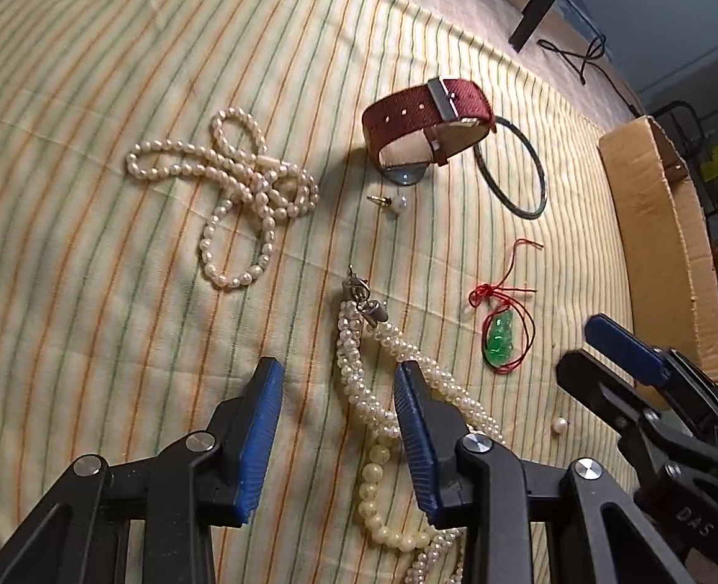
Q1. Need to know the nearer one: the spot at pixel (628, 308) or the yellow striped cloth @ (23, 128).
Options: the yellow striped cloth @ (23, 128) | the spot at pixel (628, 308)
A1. the yellow striped cloth @ (23, 128)

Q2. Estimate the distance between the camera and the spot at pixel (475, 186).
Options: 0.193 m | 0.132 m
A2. 0.193 m

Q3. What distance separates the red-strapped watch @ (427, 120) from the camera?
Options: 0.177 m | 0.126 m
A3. 0.126 m

